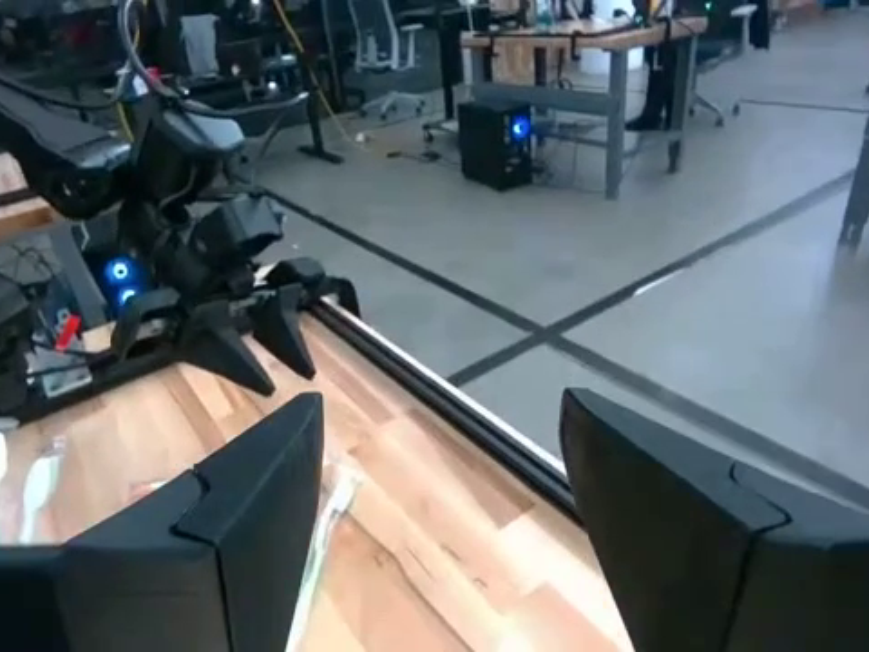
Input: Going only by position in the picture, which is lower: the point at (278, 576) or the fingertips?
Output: the point at (278, 576)
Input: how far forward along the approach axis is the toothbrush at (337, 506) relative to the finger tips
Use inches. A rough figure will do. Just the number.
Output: 13
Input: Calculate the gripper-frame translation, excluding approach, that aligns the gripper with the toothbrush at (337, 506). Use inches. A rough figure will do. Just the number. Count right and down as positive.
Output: (-2, +11)
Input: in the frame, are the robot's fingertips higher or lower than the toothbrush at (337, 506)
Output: higher
